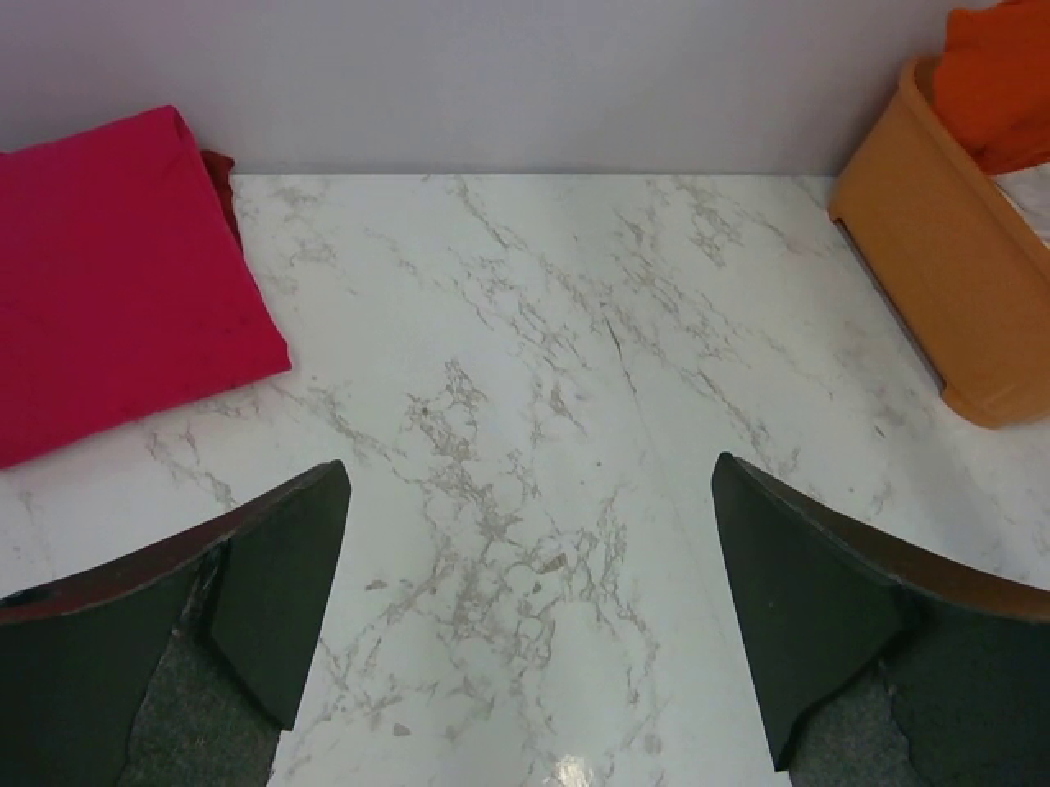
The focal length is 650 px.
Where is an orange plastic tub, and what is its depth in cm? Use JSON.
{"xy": [949, 250], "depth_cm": 60.8}
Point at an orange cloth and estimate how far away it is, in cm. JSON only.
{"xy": [993, 72], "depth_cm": 61.2}
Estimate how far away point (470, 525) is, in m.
0.470
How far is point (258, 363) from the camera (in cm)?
45.6
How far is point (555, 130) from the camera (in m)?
0.633
